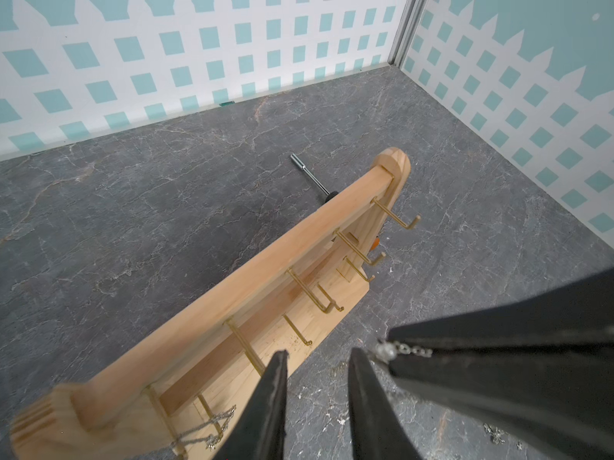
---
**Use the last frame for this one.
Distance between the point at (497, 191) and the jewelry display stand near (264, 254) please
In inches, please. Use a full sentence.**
The distance separating the point at (497, 191) and the jewelry display stand near (264, 254) is roughly 19.4 inches.

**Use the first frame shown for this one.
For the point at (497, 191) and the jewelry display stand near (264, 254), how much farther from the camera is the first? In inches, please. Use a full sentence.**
Compared with the jewelry display stand near (264, 254), the point at (497, 191) is farther from the lens by 12.2 inches.

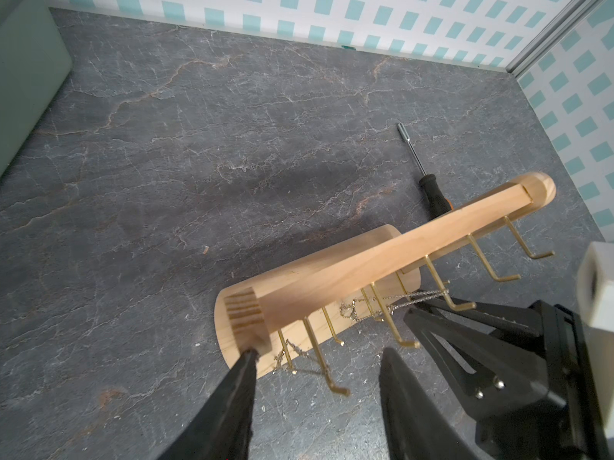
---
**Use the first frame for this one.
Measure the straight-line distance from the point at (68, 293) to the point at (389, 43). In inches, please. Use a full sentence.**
The direct distance between the point at (68, 293) and the point at (389, 43) works out to 31.5 inches.

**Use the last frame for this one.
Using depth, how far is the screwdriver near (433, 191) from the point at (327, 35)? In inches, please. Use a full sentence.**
The 3D distance between the screwdriver near (433, 191) and the point at (327, 35) comes to 13.8 inches.

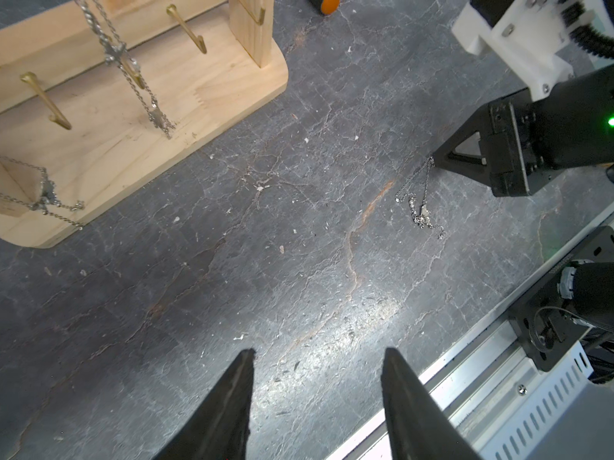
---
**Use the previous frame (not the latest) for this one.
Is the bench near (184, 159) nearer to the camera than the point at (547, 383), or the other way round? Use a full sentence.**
The nearer to the camera, of the point at (547, 383) and the bench near (184, 159), is the point at (547, 383).

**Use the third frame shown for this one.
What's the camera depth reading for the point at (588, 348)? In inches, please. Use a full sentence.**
Relative to the camera, the point at (588, 348) sits at a depth of 11.4 inches.

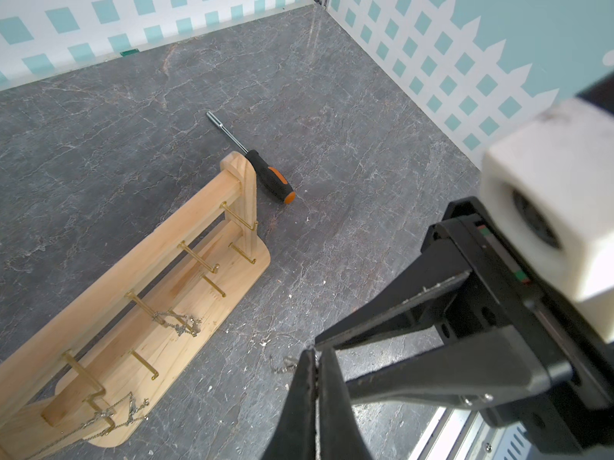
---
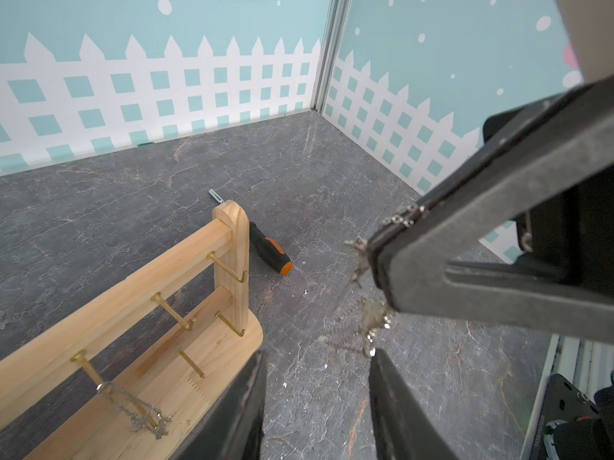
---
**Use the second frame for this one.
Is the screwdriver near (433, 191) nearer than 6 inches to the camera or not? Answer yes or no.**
No

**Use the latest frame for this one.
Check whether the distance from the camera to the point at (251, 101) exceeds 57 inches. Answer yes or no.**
No

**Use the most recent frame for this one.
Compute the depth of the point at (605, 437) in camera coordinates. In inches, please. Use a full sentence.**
The photo places the point at (605, 437) at a depth of 10.3 inches.

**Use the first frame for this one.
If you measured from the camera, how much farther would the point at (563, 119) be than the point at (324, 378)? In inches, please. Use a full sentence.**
The difference in camera distance, the point at (563, 119) minus the point at (324, 378), is 7.0 inches.

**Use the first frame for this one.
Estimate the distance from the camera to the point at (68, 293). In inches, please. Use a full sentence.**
Relative to the camera, the point at (68, 293) sits at a depth of 11.6 inches.

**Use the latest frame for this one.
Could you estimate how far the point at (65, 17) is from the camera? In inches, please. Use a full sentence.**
The point at (65, 17) has a depth from the camera of 14.4 inches.

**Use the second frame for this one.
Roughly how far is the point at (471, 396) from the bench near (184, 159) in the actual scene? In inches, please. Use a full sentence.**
The segment joining the point at (471, 396) and the bench near (184, 159) has a length of 13.8 inches.

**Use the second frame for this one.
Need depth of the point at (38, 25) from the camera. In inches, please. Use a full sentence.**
In camera coordinates, the point at (38, 25) has a depth of 9.9 inches.

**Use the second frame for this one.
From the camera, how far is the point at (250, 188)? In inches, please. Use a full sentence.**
The point at (250, 188) sits 12.8 inches from the camera.

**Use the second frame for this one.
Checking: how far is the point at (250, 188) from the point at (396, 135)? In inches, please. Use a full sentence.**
The straight-line distance between the point at (250, 188) and the point at (396, 135) is 10.4 inches.

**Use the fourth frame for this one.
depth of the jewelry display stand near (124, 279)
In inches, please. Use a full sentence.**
From the look of it, the jewelry display stand near (124, 279) is 6.4 inches from the camera.

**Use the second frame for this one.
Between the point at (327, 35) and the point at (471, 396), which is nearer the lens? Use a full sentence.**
Between the point at (471, 396) and the point at (327, 35), the one closer to the camera is the point at (471, 396).

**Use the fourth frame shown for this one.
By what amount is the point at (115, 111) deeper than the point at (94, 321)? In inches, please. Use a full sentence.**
Measured from the camera, the point at (115, 111) sits behind the point at (94, 321) by 9.6 inches.

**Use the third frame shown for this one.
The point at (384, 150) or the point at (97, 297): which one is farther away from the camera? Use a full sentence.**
Measured from the camera, the farther of the point at (384, 150) and the point at (97, 297) is the point at (384, 150).

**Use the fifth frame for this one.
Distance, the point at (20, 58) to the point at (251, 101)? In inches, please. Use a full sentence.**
Going straight from the point at (20, 58) to the point at (251, 101) covers 15.4 inches.

